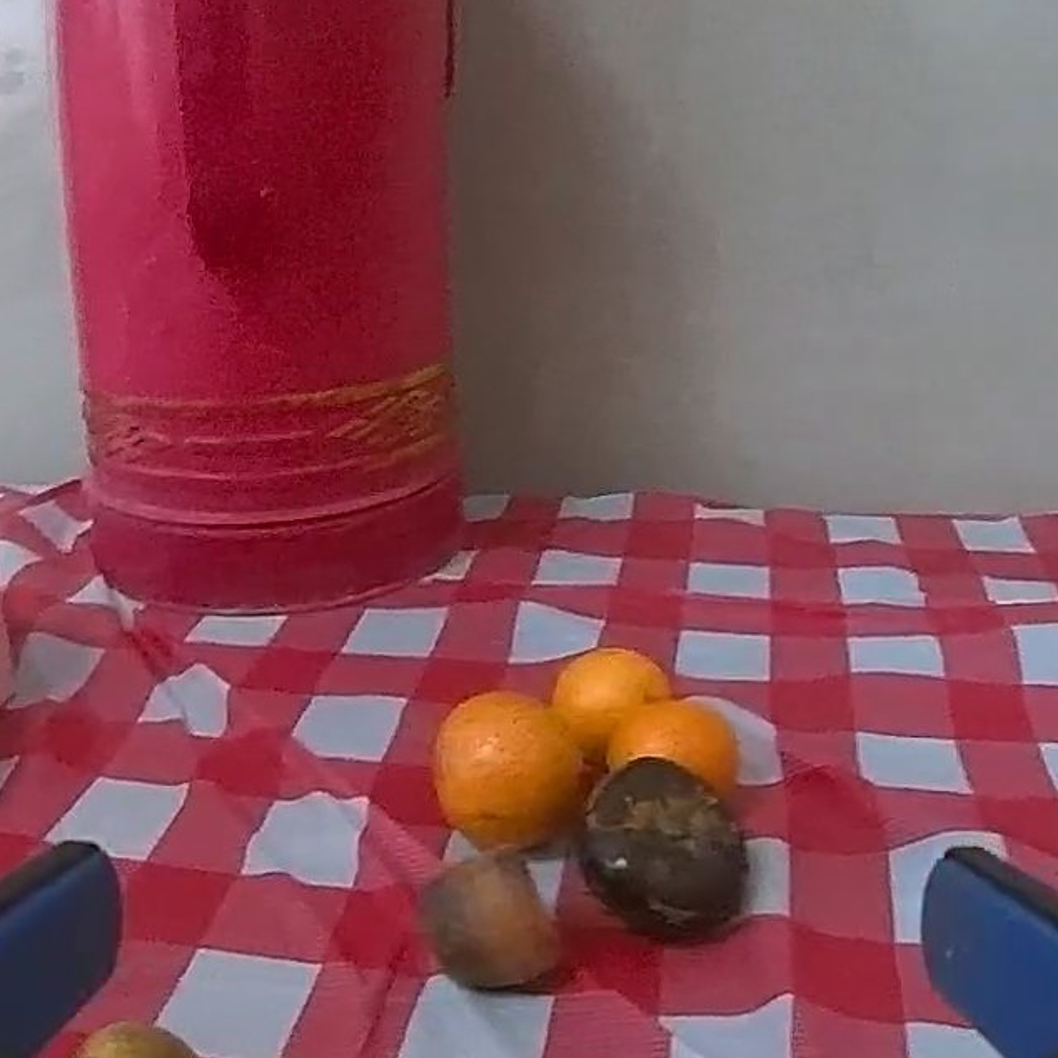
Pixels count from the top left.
In this image, is the brownish fruit at 488,925 narrower than 1 cm? Reply YES or NO.
NO
